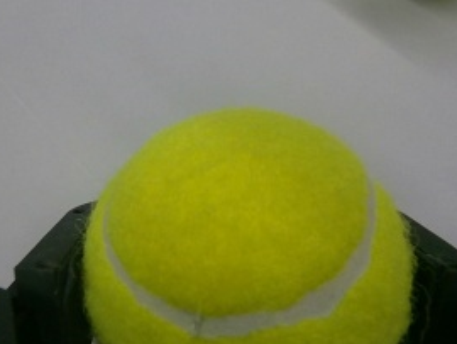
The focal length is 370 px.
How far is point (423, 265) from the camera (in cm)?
7.3
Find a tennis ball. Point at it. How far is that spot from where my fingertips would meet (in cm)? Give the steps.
Where the fingertips would meet: pixel (229, 224), depth ~ 11.2 cm
Tennis ball: pixel (249, 258), depth ~ 6.2 cm
Ahead = object depth - fingertip depth = 6.2 - 11.2 = -5.0 cm
Right of the fingertips ~ -0.1 cm
Down from the fingertips ~ 0.3 cm
Distance = sqrt(ahead**2 + right**2 + down**2) = sqrt((-5.0)**2 + (-0.1)**2 + 0.3**2) = 5.0 cm
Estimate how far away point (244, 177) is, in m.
0.069
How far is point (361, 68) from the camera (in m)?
0.148
